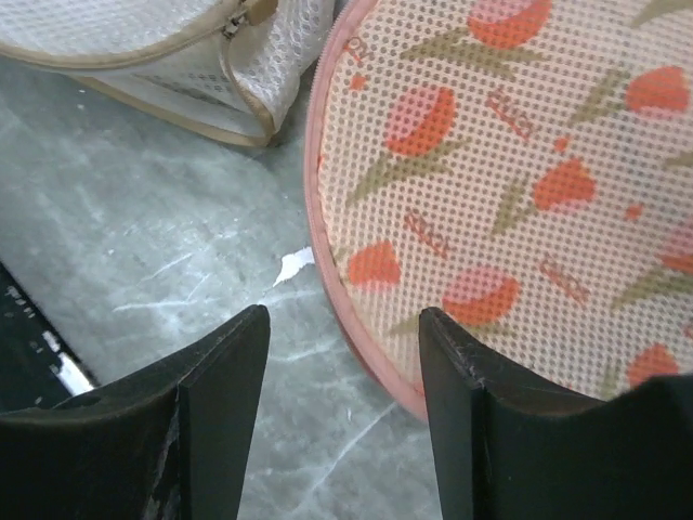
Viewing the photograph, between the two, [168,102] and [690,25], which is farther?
[168,102]

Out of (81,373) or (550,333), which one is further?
(81,373)

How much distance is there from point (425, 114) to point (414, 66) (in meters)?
0.017

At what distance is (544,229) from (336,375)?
11.3 centimetres

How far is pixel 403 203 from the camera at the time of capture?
17.2cm

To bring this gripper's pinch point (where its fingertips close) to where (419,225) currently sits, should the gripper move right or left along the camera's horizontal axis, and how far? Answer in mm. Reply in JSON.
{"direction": "right", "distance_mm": 28}

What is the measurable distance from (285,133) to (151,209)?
7.4cm

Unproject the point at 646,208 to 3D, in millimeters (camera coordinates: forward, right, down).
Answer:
(167, 110, -19)

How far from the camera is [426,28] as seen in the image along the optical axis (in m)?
0.161

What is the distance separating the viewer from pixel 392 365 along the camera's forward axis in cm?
16.9

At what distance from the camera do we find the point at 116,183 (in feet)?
0.743

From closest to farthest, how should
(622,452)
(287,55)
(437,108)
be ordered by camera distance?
(622,452) < (437,108) < (287,55)

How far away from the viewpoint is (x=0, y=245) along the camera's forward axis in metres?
0.235

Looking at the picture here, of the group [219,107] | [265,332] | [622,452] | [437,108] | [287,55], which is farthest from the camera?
[219,107]

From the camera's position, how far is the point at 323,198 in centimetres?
16.4

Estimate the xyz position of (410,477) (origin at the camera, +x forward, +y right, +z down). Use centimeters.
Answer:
(22.1, 3.1, 10.3)

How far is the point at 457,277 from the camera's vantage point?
0.176m

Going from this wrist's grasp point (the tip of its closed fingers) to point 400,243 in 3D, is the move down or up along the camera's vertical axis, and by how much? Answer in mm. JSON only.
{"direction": "up", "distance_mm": 24}

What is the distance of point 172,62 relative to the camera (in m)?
0.181

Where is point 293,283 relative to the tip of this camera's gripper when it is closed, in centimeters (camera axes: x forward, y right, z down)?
(7.1, -2.4, -0.7)

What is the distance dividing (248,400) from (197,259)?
4.77 inches

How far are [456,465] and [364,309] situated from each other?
3.39 inches

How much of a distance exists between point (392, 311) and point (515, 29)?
108 millimetres

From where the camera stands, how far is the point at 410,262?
0.568 ft

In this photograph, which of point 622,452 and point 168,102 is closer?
point 622,452

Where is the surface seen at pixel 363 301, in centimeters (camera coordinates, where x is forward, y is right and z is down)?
(16.7, 0.6, 1.5)

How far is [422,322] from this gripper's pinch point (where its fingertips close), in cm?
3.2
